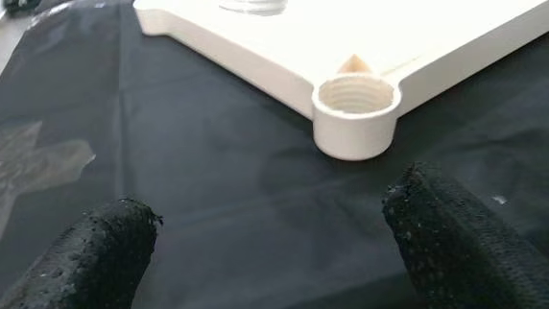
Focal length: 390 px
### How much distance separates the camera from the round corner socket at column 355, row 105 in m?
0.268

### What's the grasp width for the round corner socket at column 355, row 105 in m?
0.051

